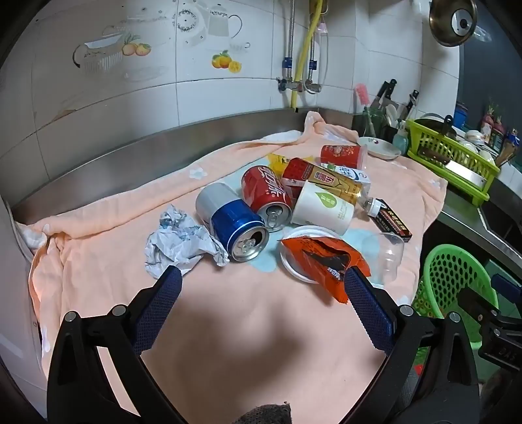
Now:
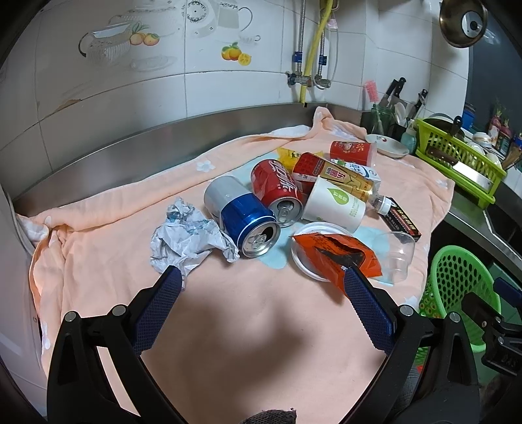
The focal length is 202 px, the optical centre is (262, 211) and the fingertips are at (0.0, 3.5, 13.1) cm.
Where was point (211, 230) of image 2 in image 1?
[202, 236]
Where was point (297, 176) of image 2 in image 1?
[286, 181]
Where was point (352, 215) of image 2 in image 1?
[340, 217]
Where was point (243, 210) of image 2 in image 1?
[232, 216]
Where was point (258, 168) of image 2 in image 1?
[248, 175]
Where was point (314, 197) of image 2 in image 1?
[302, 201]
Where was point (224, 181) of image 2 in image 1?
[214, 188]
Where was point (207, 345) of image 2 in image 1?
[204, 347]
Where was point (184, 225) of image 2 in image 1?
[176, 232]
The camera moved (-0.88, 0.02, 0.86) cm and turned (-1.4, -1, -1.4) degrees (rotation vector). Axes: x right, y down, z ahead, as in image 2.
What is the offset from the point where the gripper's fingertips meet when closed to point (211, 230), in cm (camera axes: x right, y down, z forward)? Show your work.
In image 1: (202, 236)
Lens distortion: small
With the camera's turn undone = (202, 236) rotated by (1.4, 1, 1.4) degrees = (205, 229)
Disparity in x = 205 - 211 = -6 px, too small to triangulate
Estimated depth ~ 22.0 cm
Right of the camera ~ -5.7 cm
Down from the camera ~ 2.2 cm
Offset = (right, down, depth) - fingertips = (-5.7, 2.2, 22.0) - (0.0, 3.5, 13.1) = (-5.7, -1.3, 8.9) cm
If I closed now, would that point be between the fingertips? no
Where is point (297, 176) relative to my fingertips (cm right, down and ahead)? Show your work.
In image 1: (286, 181)
Lens distortion: small
With the camera's turn undone = (286, 181) rotated by (1.4, 1, 1.4) degrees = (290, 177)
Disparity in x = 290 - 297 = -7 px, too small to triangulate
Estimated depth ~ 33.2 cm
Right of the camera = (x - centre x) * depth / focal length = (297 - 262) * 33.2 / 202 = 5.8 cm
Down from the camera = (y - centre y) * depth / focal length = (176 - 211) * 33.2 / 202 = -5.8 cm
Offset = (right, down, depth) - fingertips = (5.8, -5.8, 33.2) - (0.0, 3.5, 13.1) = (5.8, -9.3, 20.1) cm
If I closed now, would that point be between the fingertips? no
